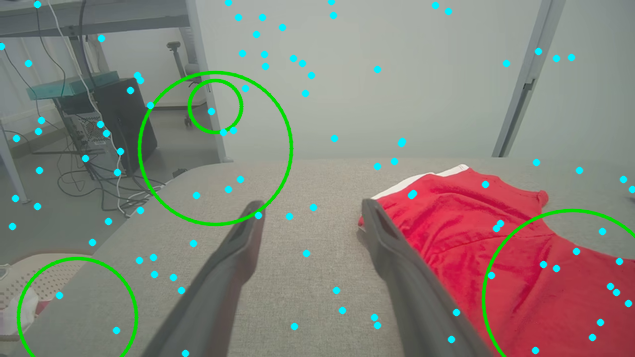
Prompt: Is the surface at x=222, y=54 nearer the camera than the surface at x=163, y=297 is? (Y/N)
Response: N

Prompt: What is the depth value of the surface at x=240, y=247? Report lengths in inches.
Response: 3.1

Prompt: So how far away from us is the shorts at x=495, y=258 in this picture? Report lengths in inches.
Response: 10.1

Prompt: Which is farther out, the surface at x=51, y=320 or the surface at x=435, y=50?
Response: surface at x=435, y=50

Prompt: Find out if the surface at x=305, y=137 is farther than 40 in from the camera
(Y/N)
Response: N

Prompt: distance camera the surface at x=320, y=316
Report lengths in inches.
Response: 9.2

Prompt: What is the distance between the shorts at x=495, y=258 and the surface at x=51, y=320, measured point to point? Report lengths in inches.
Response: 19.2

